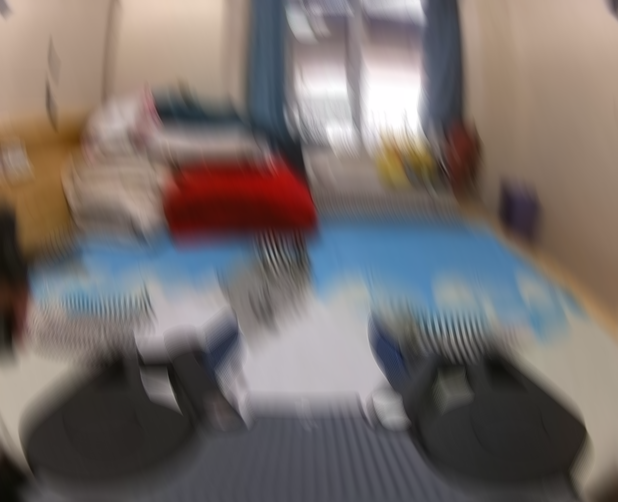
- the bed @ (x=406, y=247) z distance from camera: 99.8 centimetres.
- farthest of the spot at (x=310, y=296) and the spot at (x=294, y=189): The spot at (x=294, y=189).
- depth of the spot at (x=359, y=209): 147.1 centimetres.
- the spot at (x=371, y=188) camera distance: 149.2 centimetres.
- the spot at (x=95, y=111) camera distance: 125.2 centimetres.
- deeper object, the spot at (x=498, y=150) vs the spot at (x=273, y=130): The spot at (x=498, y=150).
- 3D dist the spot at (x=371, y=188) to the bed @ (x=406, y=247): 60.2 centimetres.
